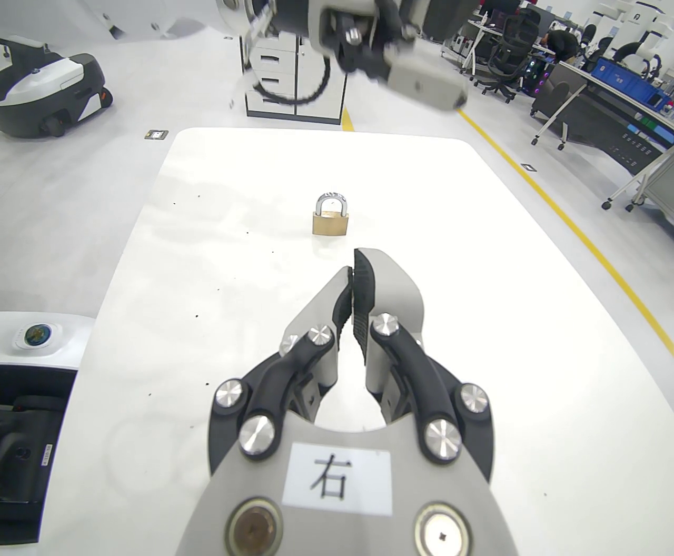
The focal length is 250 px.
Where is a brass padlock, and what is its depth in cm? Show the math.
Location: (328, 222)
Endpoints: (314, 213), (347, 214)
Size in pixels = sqrt((347 - 314)^2 + (214 - 213)^2) = 33 px
Real size ≈ 4.2 cm
Depth = focal length * real size / size in pixels = 250 * 4.2 / 33 = 31.8 cm
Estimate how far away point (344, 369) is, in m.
0.232
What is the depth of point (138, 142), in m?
1.535
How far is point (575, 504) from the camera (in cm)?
18.1
